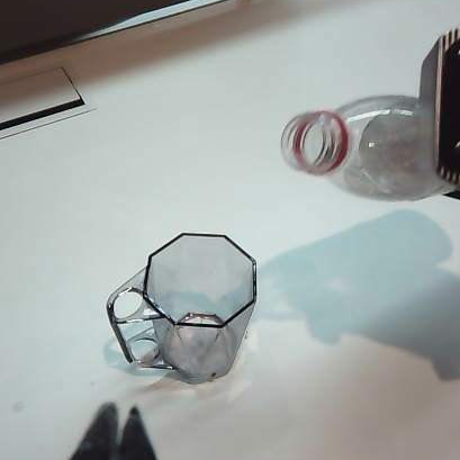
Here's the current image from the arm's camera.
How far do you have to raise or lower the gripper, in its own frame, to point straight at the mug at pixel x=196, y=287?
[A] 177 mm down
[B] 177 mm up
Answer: A
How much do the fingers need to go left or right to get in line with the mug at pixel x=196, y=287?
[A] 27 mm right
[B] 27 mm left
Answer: A
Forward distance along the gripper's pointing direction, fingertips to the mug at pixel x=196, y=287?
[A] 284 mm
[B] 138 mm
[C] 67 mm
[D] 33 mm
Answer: A
